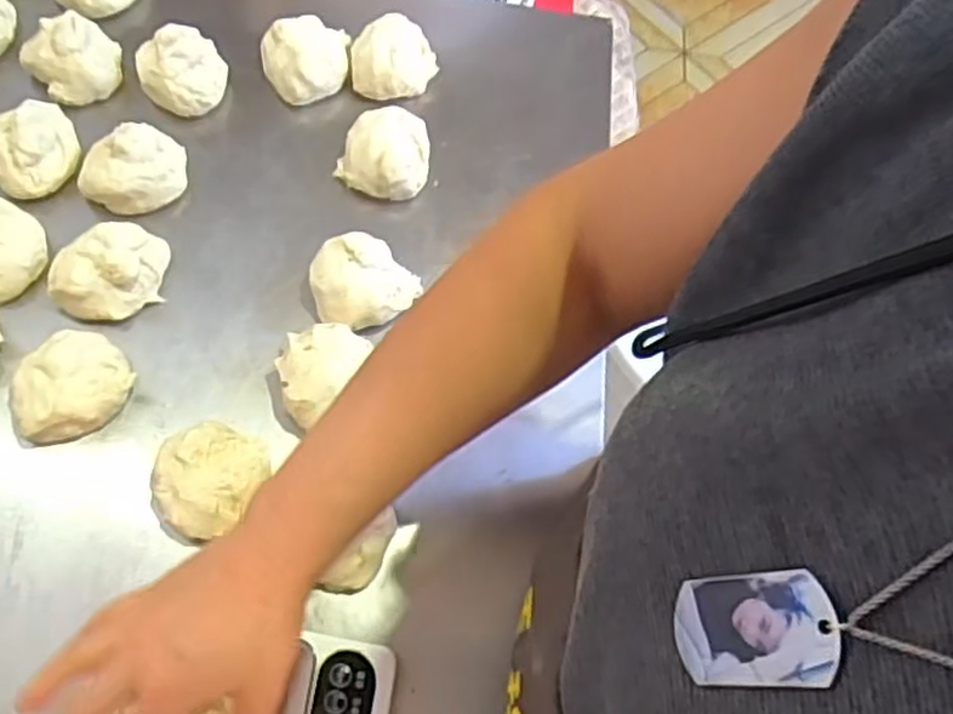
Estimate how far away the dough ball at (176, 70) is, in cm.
64.8
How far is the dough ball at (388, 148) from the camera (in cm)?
62.6
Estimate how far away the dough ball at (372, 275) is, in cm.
58.0
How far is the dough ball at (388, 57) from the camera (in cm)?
66.5
